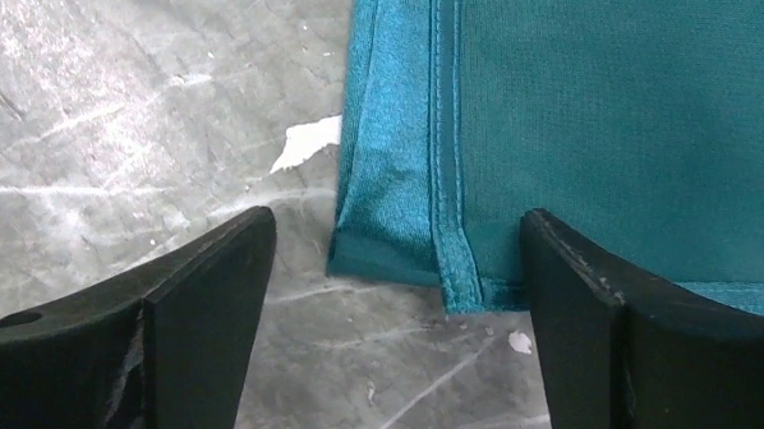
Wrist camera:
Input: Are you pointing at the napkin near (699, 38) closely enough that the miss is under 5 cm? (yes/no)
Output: no
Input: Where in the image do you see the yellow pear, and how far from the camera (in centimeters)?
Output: No yellow pear in view, so I can't say.
